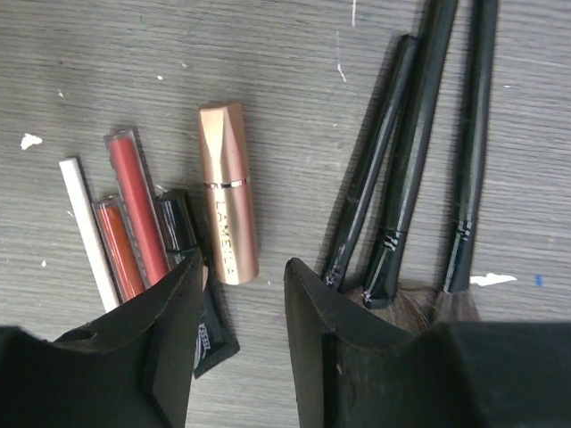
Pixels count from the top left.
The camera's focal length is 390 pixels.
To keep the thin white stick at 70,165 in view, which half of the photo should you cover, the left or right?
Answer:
right
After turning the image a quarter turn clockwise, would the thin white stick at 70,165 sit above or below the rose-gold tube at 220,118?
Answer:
above
